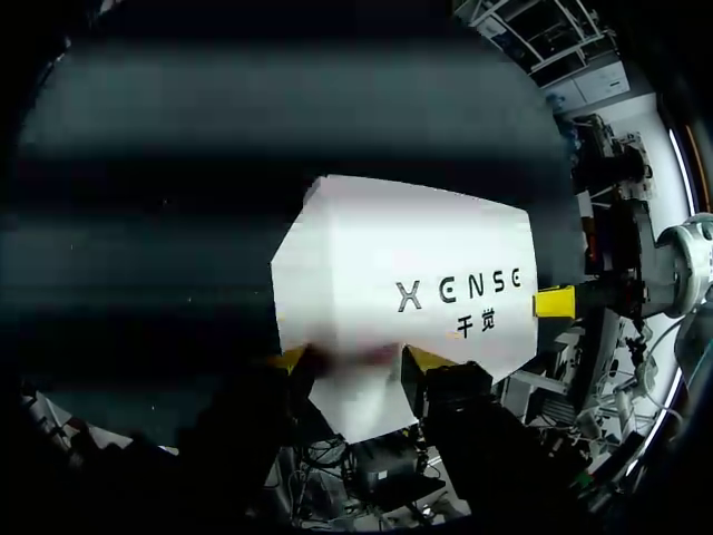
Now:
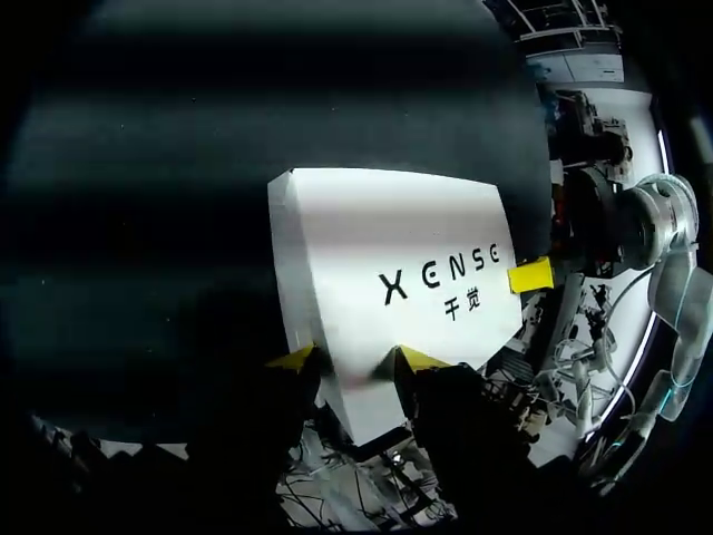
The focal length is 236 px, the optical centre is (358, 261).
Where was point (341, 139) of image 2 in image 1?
[373, 157]
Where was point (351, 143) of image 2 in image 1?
[383, 161]
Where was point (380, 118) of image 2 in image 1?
[408, 141]
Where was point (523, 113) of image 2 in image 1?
[542, 141]
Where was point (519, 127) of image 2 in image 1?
[541, 154]
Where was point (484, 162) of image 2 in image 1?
[510, 186]
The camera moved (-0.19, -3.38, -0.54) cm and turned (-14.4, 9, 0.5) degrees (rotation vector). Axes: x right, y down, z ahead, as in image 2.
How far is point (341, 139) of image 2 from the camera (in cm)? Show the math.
In image 1: (373, 157)
Lens distortion: too large to triangulate
Depth ≈ 14.6 cm
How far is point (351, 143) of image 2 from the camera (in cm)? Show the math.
In image 1: (383, 161)
Lens distortion: too large to triangulate
Depth ≈ 15.0 cm
